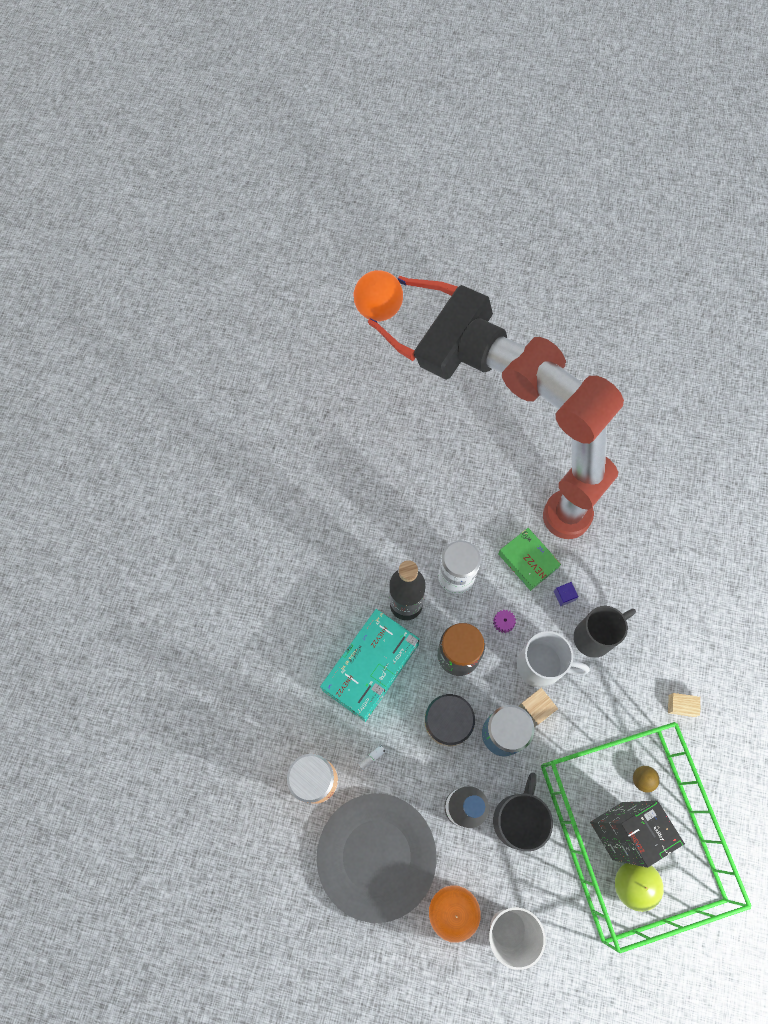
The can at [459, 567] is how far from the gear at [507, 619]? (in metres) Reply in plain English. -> roughly 0.15 m
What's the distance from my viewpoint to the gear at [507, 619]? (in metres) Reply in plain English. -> 1.49 m or so.
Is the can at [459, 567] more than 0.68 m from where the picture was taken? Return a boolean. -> True
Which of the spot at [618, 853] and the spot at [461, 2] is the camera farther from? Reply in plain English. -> It would be the spot at [461, 2].
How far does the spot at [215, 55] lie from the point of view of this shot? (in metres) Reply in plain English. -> That's 1.97 m.
